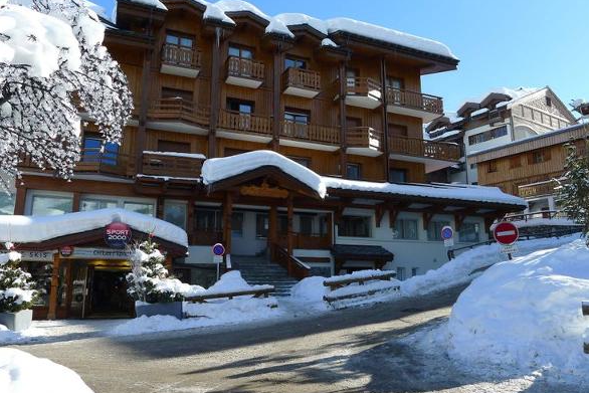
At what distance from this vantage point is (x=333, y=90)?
28355 millimetres

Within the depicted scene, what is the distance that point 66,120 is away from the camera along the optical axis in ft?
19.9

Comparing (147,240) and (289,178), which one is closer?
(147,240)

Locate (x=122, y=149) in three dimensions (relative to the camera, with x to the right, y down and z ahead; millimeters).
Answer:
(-8507, -2332, 22690)

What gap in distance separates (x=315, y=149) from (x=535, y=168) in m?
23.5

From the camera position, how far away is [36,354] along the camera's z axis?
370 inches

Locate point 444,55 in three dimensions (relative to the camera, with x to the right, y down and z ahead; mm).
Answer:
(9869, -9250, 30521)

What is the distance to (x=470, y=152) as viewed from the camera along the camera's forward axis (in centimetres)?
5081

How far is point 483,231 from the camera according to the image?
97.8 ft

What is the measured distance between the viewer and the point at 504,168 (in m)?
42.6

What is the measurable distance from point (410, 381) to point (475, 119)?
49101mm

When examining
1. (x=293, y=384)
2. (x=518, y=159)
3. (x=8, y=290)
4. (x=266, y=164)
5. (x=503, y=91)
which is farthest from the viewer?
(x=503, y=91)

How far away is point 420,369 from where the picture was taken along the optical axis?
750cm

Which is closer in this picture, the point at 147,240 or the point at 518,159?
the point at 147,240

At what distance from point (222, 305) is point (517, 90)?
50.8 meters

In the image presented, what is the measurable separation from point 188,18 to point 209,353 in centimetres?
2179

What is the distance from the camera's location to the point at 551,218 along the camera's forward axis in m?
31.3

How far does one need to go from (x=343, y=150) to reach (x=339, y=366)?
20.0 m

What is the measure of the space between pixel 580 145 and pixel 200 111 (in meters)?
29.9

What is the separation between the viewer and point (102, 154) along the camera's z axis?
843 inches

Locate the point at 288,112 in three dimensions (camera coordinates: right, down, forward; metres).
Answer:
(-0.33, -5.03, 27.55)

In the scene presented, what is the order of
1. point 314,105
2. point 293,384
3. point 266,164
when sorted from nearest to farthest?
point 293,384 < point 266,164 < point 314,105

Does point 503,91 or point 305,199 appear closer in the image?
point 305,199
